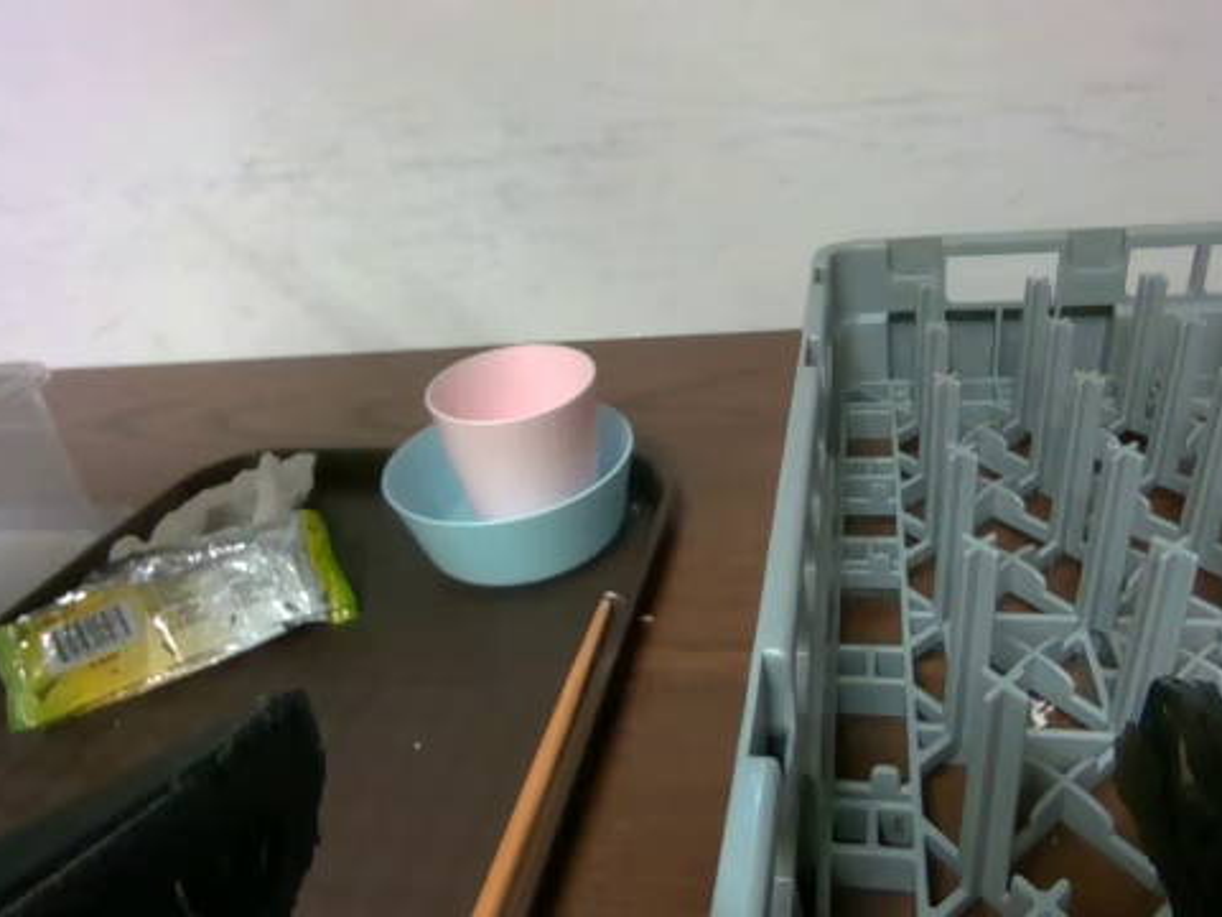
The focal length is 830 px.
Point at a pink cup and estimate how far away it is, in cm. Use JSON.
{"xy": [495, 441], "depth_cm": 34.3}
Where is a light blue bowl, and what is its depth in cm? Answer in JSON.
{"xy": [495, 551], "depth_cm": 36.0}
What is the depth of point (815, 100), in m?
0.534
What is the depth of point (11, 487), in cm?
39.5
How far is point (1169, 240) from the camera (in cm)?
42.6
